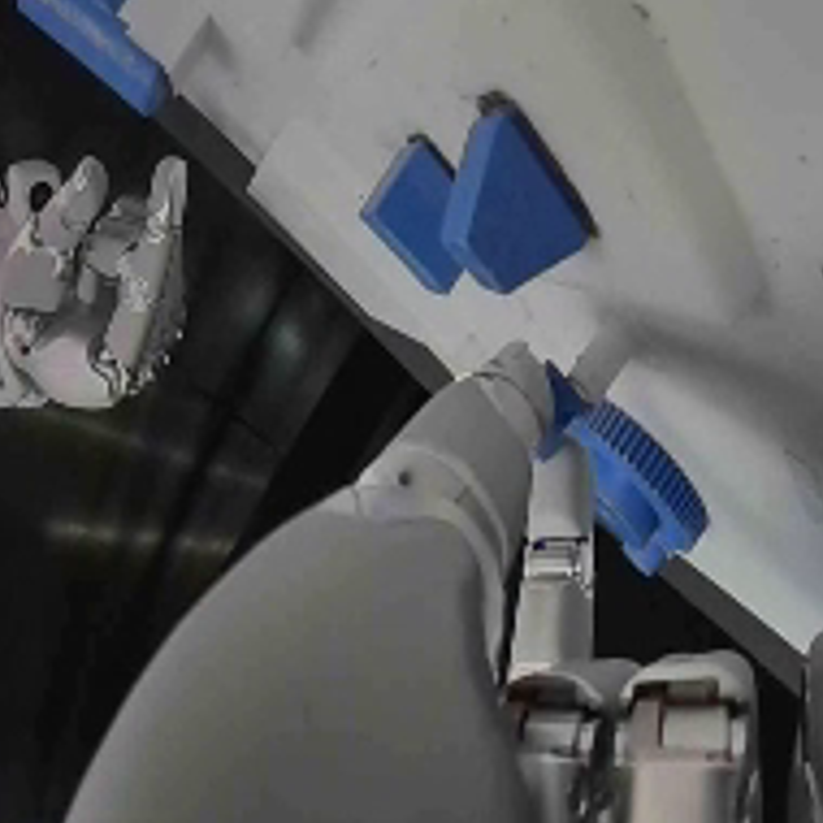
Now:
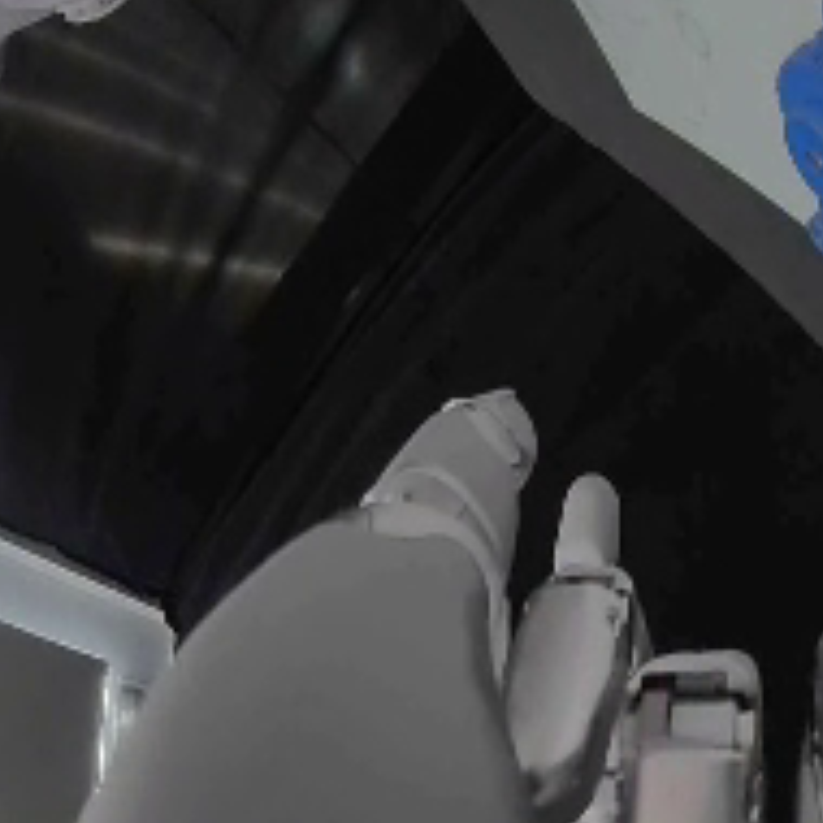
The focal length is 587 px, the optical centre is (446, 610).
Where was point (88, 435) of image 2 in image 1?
[41, 729]
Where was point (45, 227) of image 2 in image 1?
out of view
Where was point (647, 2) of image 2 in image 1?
[456, 342]
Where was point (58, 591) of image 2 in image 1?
out of view
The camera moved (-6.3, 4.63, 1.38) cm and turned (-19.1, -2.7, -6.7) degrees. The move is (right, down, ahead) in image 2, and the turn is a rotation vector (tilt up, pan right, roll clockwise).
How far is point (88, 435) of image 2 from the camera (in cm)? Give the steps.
In image 1: (41, 729)
Lens distortion: too large to triangulate
Estimated depth ≈ 136.4 cm
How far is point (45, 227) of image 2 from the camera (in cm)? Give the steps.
In image 1: out of view, so can't triangulate
Estimated depth ≈ 103.2 cm
